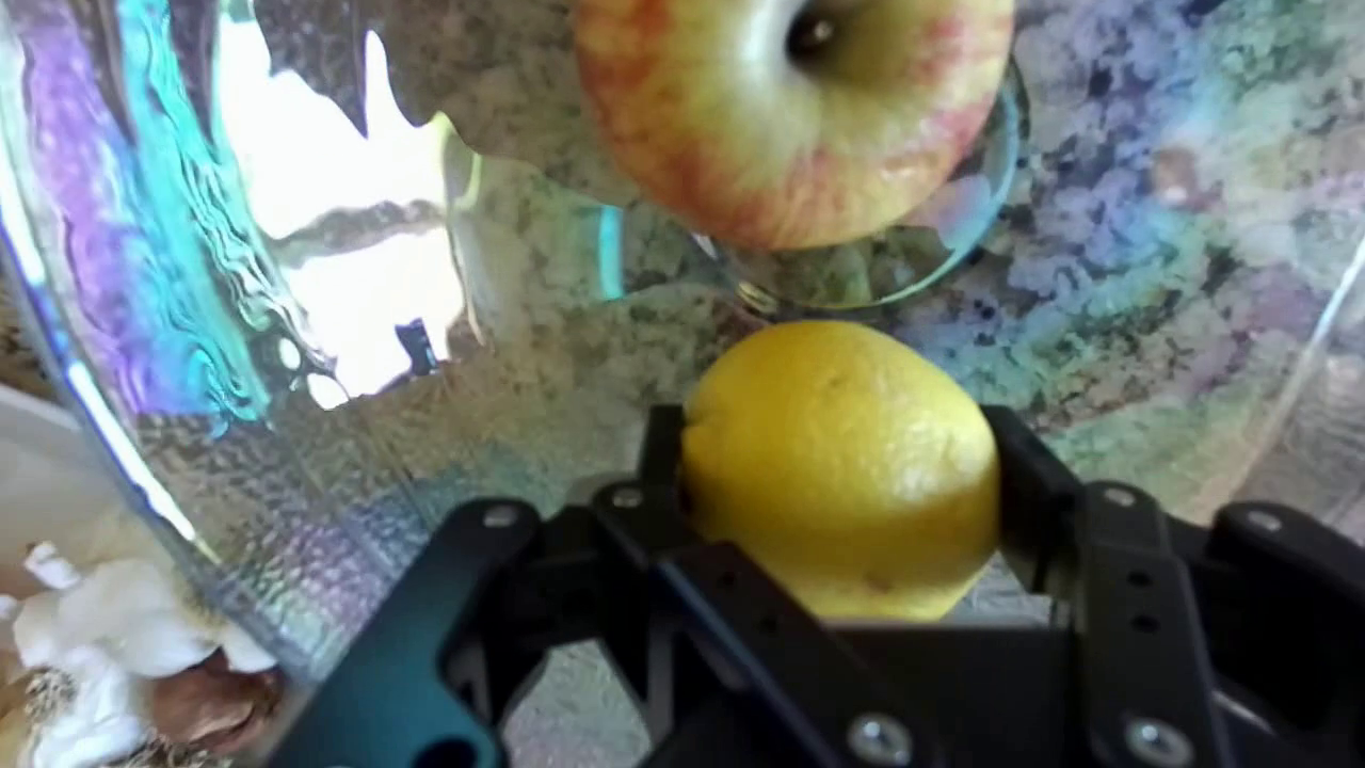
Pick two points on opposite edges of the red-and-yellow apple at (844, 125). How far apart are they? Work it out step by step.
True size: about 7.1 cm
Edge pixels: (596, 125), (982, 125)
Size in the image = 982 - 596 = 386 px
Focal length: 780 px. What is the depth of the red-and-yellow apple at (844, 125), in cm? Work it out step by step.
Depth = focal length * true size / size in the image = 780 * 7.1 / 386 = 14.3 cm
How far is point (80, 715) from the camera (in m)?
0.24
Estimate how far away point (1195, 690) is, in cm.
7.6
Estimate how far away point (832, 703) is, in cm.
7.3
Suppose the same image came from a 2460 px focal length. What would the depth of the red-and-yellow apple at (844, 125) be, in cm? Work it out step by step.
Depth = focal length * true size / size in the image = 2460 * 7.1 / 386 = 45.2 cm
